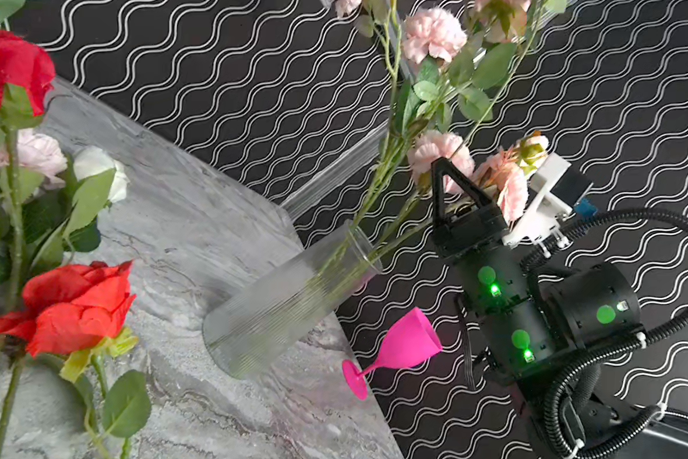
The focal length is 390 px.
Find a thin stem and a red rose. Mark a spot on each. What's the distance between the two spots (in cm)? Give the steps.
Thin stem: at (17, 367), depth: about 24.4 cm
Red rose: at (76, 298), depth: about 24.6 cm
Difference in the image plane: about 5.2 cm
Depth difference = 24.6 - 24.4 = 0.2 cm
Distance = sqrt(difference in the image plane^2 + depth difference^2) = sqrt(5.2^2 + 0.2^2) = 5.2 cm
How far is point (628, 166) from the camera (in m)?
0.728
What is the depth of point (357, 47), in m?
0.711
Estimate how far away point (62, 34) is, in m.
0.466
